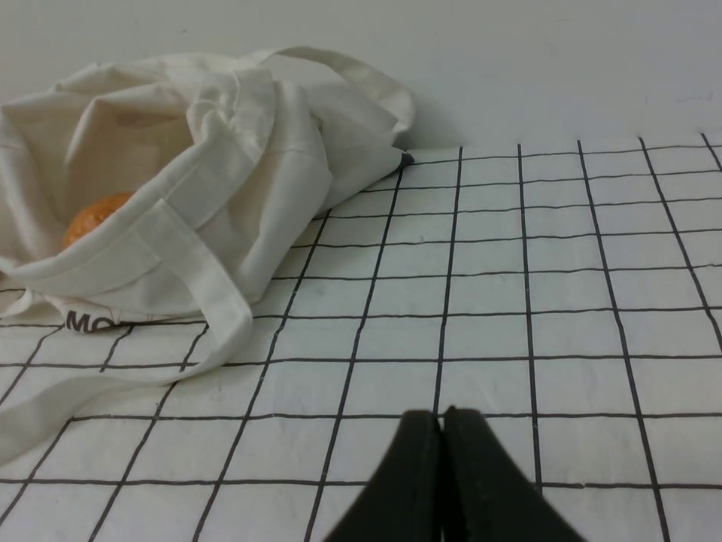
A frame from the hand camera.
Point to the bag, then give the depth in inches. (223, 181), 16.5 inches
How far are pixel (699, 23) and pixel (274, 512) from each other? roughly 17.7 inches
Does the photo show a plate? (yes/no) no
